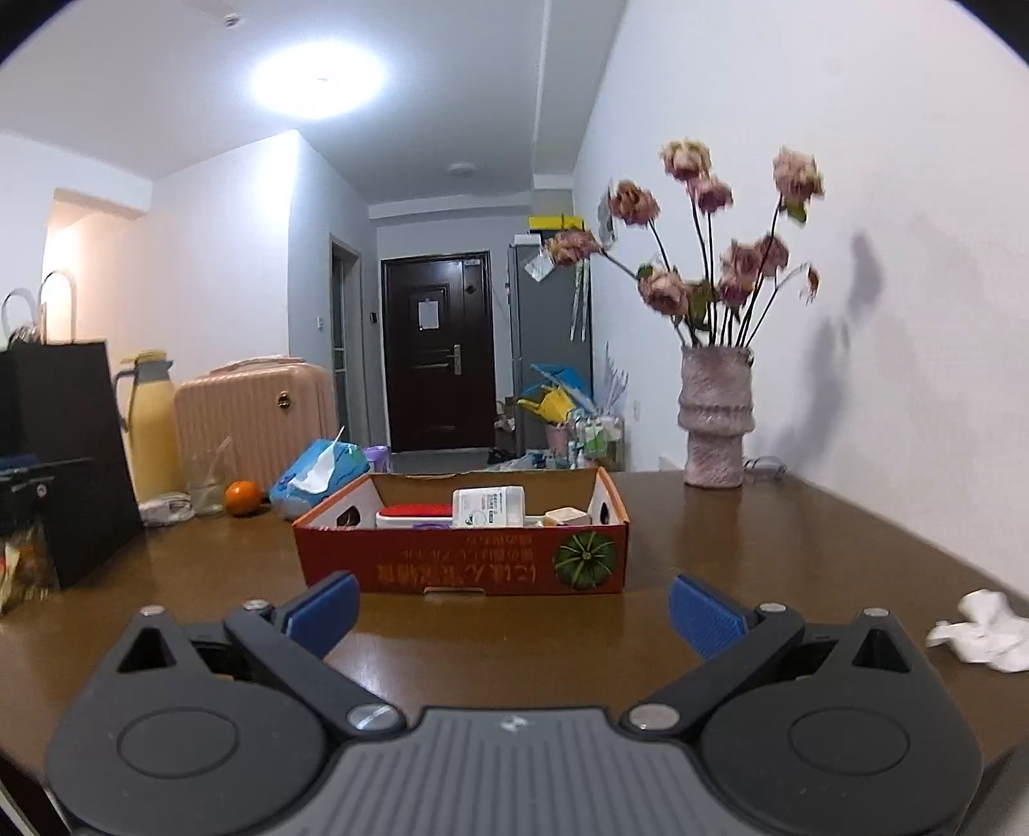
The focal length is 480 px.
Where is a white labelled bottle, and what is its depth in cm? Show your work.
Position in the image: (490, 506)
Edge pixels: (452, 508), (525, 506)
Size in the image = √((525 - 452)² + (508 - 506)²) = 73 px
Physical size ≈ 8.4 cm
Distance from the camera = focal length · physical size / size in the image = 480 · 8.4 / 73 = 55.2 cm
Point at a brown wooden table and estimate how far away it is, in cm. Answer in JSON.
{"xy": [739, 553], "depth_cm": 50.1}
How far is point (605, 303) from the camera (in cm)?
266.0
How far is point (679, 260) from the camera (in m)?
1.39
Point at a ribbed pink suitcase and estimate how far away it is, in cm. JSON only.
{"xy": [257, 417], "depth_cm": 73.6}
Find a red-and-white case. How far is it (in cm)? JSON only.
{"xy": [415, 512], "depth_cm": 60.2}
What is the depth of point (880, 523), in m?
0.53
